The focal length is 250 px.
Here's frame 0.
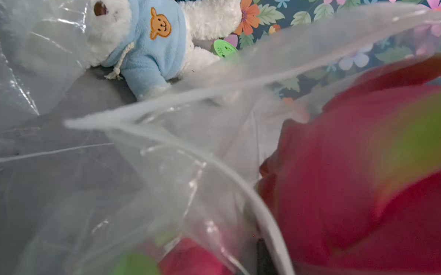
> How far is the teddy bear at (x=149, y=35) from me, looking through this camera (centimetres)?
33.6 cm
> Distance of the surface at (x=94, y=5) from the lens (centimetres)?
27.9 cm
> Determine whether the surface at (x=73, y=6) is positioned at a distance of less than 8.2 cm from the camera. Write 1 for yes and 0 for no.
0
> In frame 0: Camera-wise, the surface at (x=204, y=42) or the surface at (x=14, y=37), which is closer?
the surface at (x=14, y=37)
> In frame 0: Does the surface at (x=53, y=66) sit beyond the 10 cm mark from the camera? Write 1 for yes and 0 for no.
1
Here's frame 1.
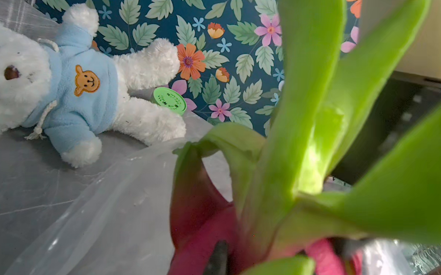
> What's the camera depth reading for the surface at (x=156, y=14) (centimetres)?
57.4 cm
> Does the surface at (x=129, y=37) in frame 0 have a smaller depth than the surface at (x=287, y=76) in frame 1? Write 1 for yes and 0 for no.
0
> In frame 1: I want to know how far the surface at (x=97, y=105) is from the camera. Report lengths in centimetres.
38.2 cm
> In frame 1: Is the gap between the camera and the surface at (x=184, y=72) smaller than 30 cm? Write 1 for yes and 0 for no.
0
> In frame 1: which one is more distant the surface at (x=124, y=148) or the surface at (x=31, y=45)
the surface at (x=124, y=148)
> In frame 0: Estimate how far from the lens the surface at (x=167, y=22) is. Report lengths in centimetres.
35.3 cm
